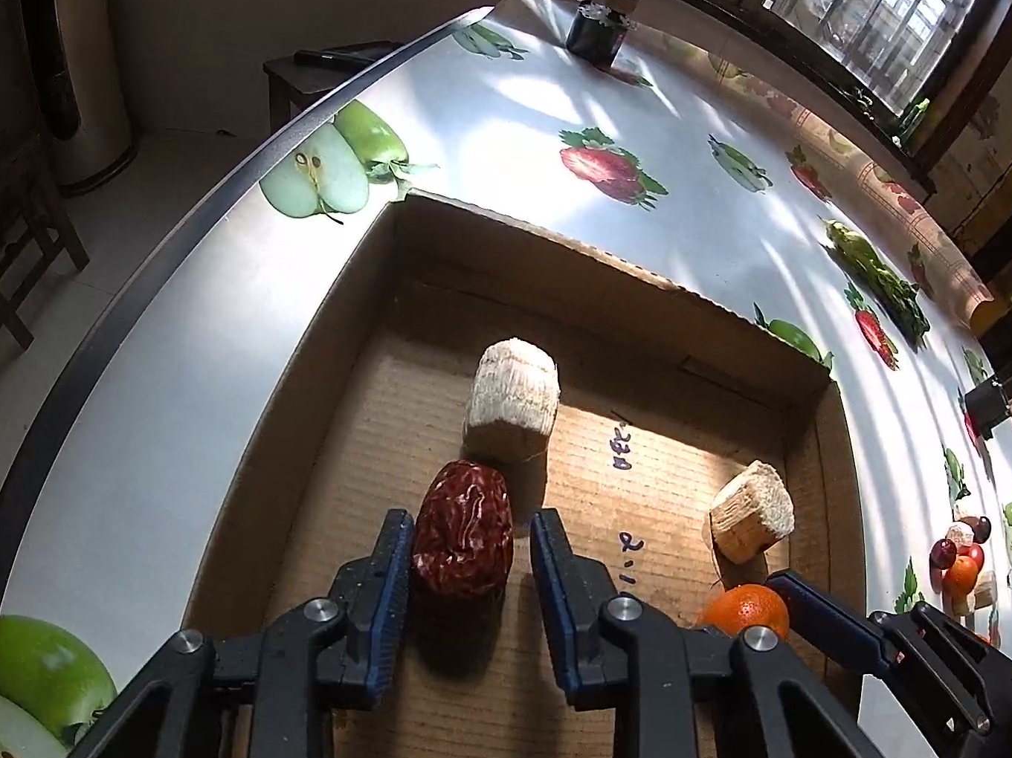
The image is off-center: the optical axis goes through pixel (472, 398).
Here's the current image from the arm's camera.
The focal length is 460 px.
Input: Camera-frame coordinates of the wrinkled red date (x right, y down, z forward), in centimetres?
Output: -0.2, 2.9, 11.0
